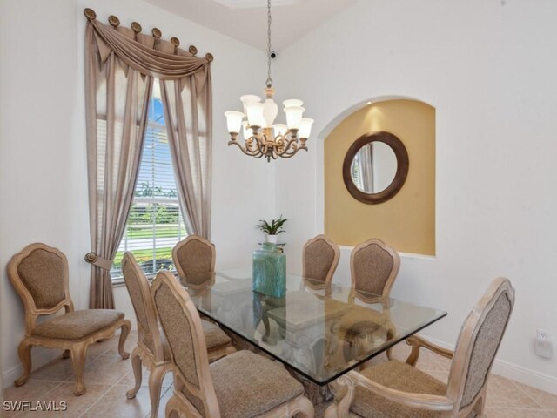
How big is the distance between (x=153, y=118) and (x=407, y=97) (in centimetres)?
289

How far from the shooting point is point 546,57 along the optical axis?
2.21 meters

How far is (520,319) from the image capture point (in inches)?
92.8

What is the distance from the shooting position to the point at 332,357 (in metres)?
1.40

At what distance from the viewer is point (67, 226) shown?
2855mm

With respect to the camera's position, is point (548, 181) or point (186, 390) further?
point (548, 181)

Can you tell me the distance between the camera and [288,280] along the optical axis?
2811 mm

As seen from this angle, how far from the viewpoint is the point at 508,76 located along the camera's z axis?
2387 mm

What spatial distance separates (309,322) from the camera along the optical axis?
176 centimetres

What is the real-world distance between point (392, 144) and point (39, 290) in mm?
3636

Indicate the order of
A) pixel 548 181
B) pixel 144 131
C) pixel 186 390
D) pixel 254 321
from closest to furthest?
pixel 186 390, pixel 254 321, pixel 548 181, pixel 144 131

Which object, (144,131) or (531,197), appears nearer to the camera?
(531,197)

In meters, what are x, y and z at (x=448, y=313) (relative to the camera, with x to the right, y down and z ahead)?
(1.59, 0.97, 2.78)

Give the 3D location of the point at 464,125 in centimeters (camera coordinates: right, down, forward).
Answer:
(165, -74, 264)

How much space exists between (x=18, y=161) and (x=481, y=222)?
391 cm

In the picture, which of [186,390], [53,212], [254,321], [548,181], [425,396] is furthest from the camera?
[53,212]

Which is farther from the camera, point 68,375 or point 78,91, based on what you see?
point 78,91

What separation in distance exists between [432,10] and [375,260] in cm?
247

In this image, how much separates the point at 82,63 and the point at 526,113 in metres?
4.04

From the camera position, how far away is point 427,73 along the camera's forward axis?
2.88 metres

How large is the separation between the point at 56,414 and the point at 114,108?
271 cm

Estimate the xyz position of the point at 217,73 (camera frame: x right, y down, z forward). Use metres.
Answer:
(-0.84, -1.85, 4.04)

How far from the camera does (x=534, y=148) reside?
2270 millimetres
